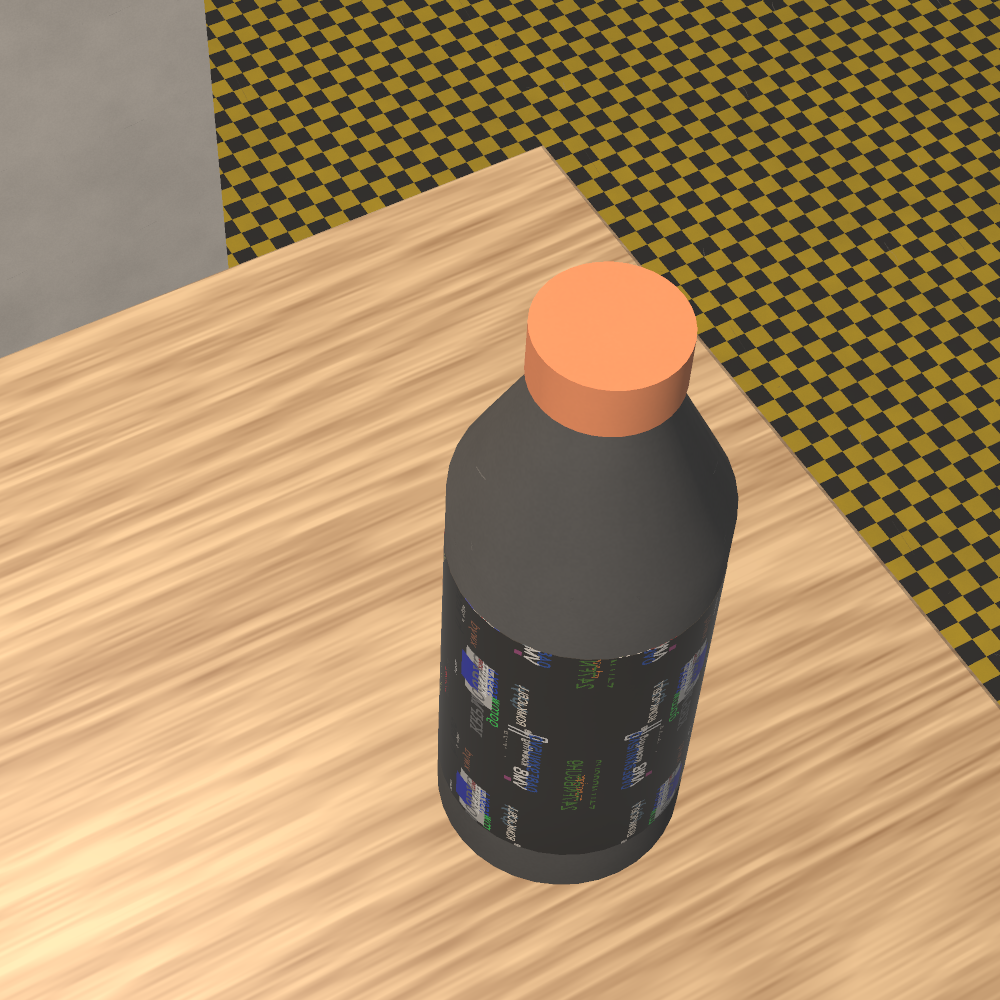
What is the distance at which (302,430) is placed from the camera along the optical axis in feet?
1.89

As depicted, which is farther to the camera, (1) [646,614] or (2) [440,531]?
(2) [440,531]

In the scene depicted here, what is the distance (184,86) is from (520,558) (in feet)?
1.91

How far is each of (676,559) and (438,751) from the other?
11.8cm

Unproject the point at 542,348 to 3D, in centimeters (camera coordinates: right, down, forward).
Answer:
(0.7, -2.6, 38.4)

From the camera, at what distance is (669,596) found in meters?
0.41

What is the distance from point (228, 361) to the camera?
1.934ft

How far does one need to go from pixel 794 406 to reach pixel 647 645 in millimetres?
1070

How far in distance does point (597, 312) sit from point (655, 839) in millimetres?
163

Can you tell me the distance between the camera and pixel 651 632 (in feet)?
1.38

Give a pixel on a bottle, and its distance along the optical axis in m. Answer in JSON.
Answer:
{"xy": [581, 583], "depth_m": 0.408}

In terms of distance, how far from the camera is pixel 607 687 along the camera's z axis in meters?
0.43

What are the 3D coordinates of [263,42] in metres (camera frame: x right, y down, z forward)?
(-0.179, -0.346, 1.666)

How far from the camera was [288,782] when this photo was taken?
1.690 ft

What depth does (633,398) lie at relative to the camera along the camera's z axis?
381mm

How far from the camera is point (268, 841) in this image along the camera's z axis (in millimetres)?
506

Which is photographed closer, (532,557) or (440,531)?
(532,557)

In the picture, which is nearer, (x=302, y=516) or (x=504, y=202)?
(x=302, y=516)
